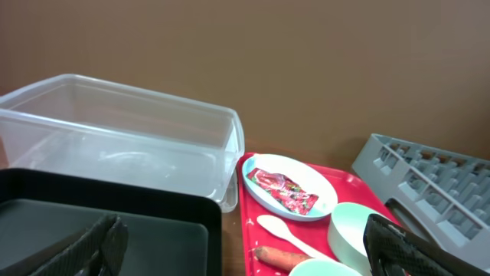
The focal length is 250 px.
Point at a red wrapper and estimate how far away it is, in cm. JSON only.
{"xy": [286, 192], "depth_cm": 43.7}
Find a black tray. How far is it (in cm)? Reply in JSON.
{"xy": [53, 204], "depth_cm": 30.8}
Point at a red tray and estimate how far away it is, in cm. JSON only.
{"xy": [354, 192], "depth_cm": 53.4}
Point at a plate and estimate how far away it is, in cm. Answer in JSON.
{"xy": [272, 163], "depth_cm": 52.2}
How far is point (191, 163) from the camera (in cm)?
33.4
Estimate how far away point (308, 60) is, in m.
0.574
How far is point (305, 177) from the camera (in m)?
0.517
